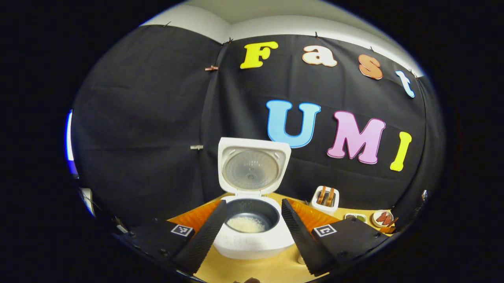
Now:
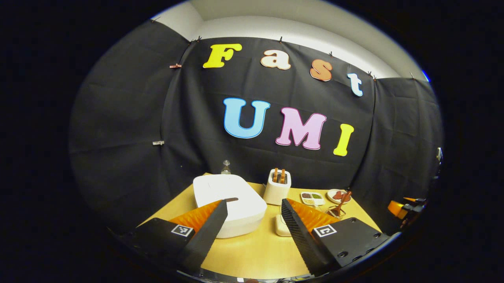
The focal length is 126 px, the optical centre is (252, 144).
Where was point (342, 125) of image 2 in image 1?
[401, 134]
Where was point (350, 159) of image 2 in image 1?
[404, 175]
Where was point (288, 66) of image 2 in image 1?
[334, 62]
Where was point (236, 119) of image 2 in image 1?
[281, 125]
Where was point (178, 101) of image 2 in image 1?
[218, 105]
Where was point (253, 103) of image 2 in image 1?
[301, 106]
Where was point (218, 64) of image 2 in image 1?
[256, 64]
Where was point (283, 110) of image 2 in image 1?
[337, 114]
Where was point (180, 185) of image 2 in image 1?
[215, 193]
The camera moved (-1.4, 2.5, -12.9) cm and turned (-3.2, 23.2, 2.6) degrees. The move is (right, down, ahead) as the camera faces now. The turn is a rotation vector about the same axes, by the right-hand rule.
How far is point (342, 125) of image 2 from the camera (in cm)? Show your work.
In image 1: (401, 134)
Lens distortion: too large to triangulate
Estimated depth ≈ 75.5 cm
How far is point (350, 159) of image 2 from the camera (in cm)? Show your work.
In image 1: (404, 175)
Lens distortion: too large to triangulate
Estimated depth ≈ 76.6 cm
